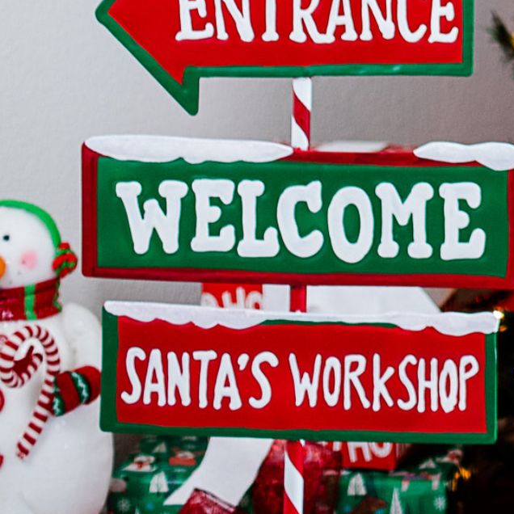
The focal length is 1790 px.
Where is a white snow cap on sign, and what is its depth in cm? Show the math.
Location: (263, 317)
Edges: (107, 310), (498, 323)
Size in the image = sqrt((498 - 107)^2 + (323 - 310)^2) = 391 px
Actual size ≈ 42.0 cm
Distance = focal length * actual size / size in the image = 1790 * 42.0 / 391 = 192.3 cm
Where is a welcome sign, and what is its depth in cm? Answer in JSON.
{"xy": [301, 212], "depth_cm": 190.5}
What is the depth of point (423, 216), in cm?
189.5
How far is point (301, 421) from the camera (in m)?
1.93
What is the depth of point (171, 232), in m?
1.91
